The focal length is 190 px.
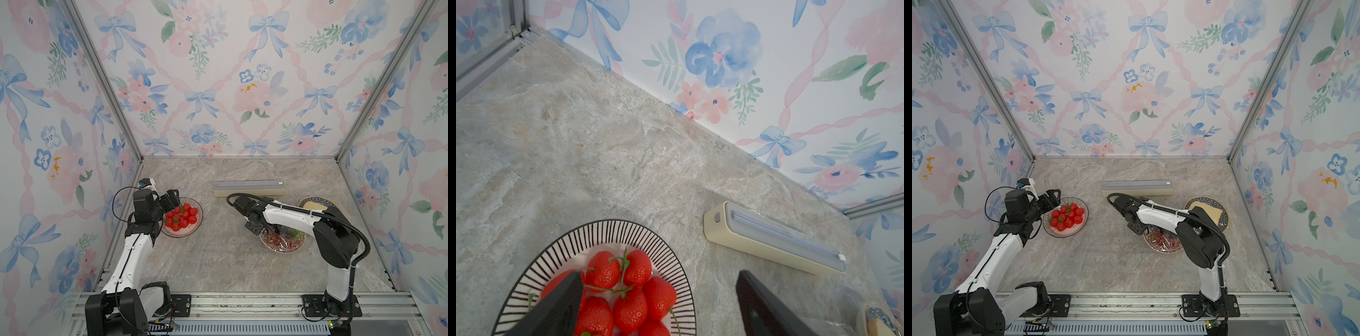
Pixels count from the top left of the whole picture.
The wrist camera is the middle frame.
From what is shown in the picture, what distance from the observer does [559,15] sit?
0.355m

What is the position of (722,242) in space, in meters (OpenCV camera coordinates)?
(0.074, 0.123, 0.339)

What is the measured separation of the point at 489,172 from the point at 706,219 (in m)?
0.326

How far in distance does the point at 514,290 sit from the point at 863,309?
75.1cm

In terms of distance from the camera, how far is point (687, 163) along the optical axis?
16.13 inches

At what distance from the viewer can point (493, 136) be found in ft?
0.732

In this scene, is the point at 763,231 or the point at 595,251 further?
the point at 763,231

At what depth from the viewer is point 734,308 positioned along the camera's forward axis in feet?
1.030

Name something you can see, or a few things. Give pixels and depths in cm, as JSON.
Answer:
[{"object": "strawberry plate", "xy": [605, 230], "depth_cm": 22.2}]

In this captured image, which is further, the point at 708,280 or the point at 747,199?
the point at 747,199

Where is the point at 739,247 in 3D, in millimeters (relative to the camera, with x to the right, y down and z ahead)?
(107, 137, 355)

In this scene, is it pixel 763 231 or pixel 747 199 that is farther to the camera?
pixel 747 199

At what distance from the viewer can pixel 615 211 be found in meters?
0.272

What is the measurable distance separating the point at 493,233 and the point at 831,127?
71.7 centimetres

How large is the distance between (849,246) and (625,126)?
2.610ft

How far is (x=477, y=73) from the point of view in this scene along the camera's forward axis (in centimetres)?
25.4

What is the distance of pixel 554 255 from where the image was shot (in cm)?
18.1

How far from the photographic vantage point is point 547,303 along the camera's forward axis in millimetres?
65
